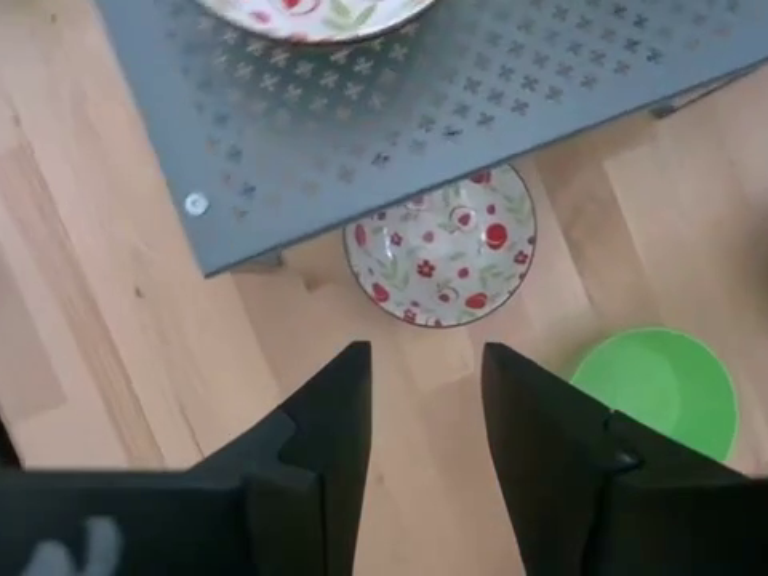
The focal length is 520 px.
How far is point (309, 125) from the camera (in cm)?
23.3
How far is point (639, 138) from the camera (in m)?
0.397
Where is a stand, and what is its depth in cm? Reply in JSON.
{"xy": [512, 96], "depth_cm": 23.7}
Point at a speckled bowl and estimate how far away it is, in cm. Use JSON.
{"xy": [444, 248], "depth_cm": 37.4}
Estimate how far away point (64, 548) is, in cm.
3.6
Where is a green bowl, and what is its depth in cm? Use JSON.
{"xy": [656, 391], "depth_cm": 38.6}
